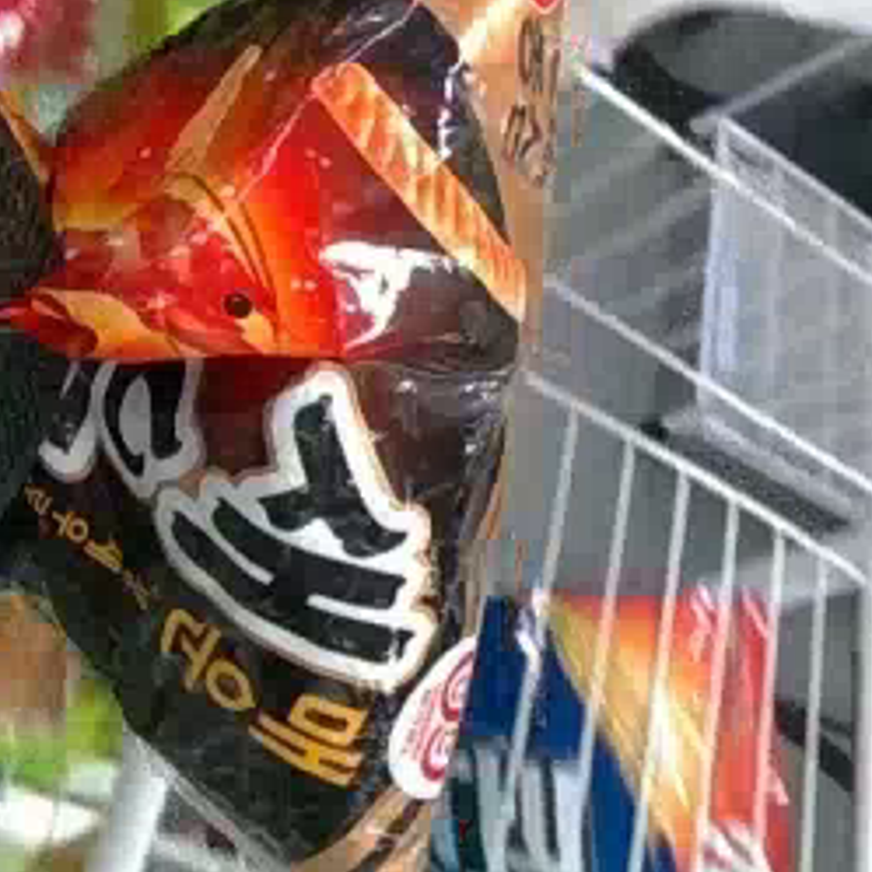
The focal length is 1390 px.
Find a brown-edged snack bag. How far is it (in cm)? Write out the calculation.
Pixel: (299, 201)
Opposite edges: (18, 319), (503, 409)
Apparent size = sqrt((503 - 18)**2 + (409 - 319)**2) = 493 px
Actual size ~ 5.9 cm
Depth = focal length * actual size / apparent size = 1390 * 5.9 / 493 = 16.6 cm
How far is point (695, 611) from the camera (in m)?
0.466
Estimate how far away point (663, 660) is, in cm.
44.7
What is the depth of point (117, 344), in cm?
16.1
